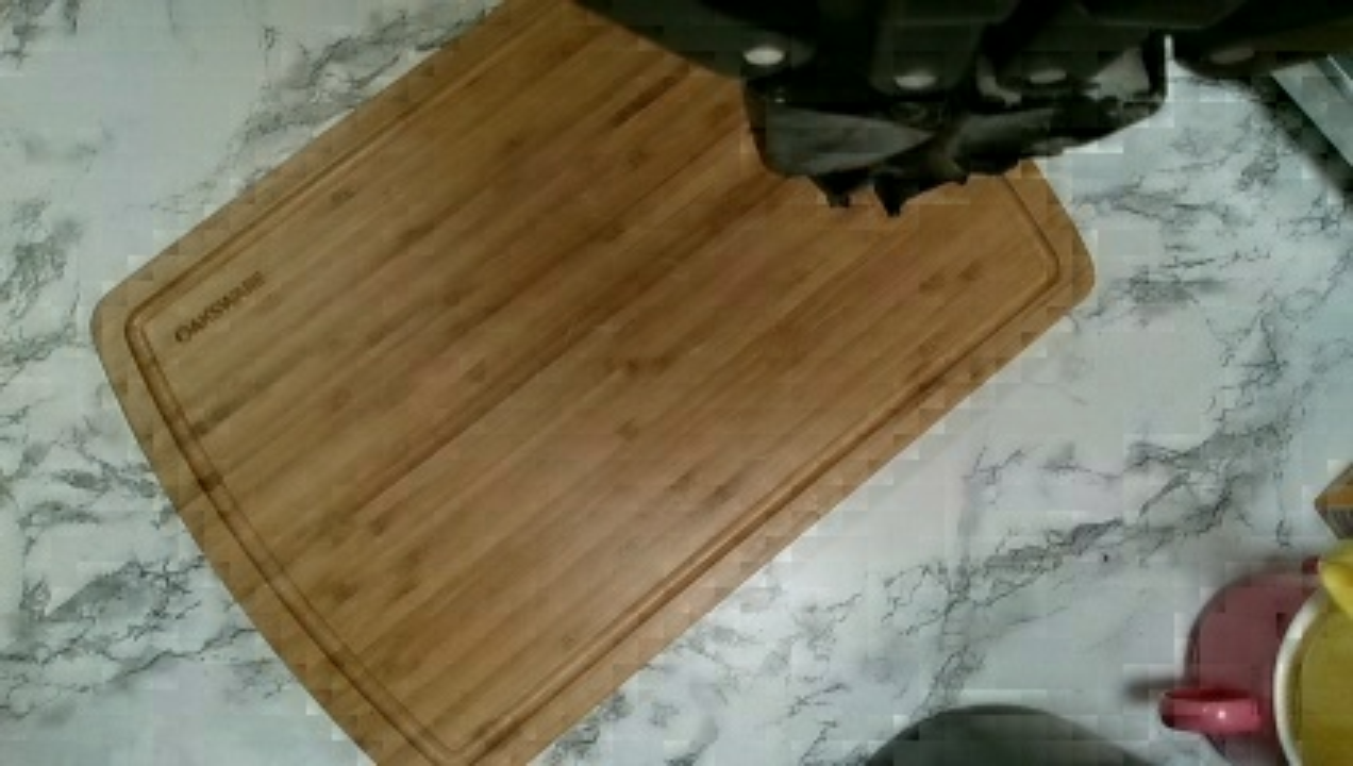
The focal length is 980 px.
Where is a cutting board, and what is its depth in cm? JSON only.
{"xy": [560, 416], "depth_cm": 45.9}
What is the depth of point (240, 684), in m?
0.441
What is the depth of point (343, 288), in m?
0.469
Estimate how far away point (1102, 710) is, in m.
0.456
